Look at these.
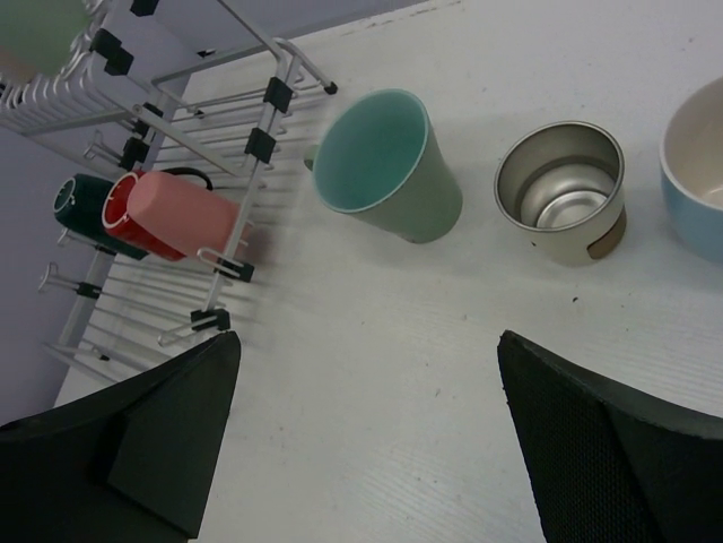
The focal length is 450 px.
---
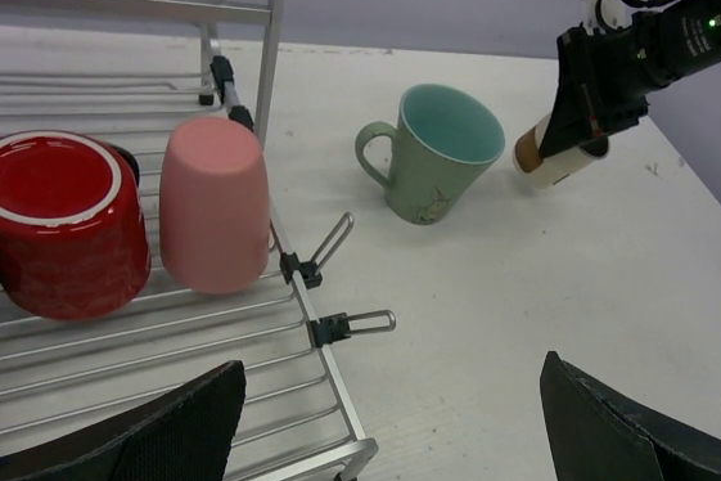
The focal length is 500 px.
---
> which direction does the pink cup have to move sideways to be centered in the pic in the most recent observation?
right
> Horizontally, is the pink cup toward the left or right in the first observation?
left
